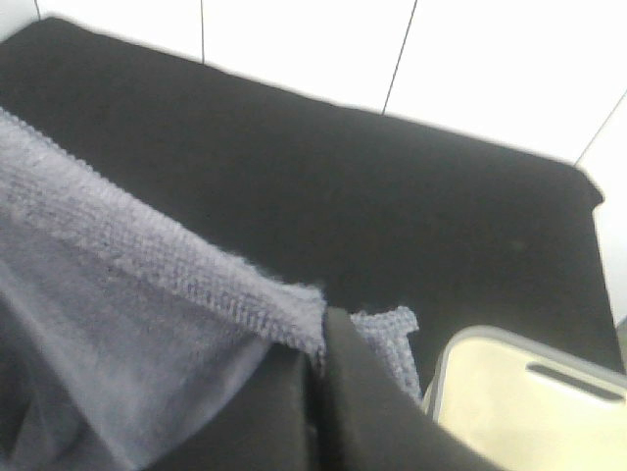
Tell me the distance from the camera to the surface at 288,36.
Answer: 74.3 centimetres
Next, the distance between the surface at 390,128 and the surface at 288,36.
Answer: 21.4 centimetres
Estimate how far the surface at 596,300 lies from the surface at 136,117 in the physical scene.
Answer: 70.0 centimetres
Compute the depth of the surface at 136,117 in camera coordinates.
Answer: 75.0 centimetres
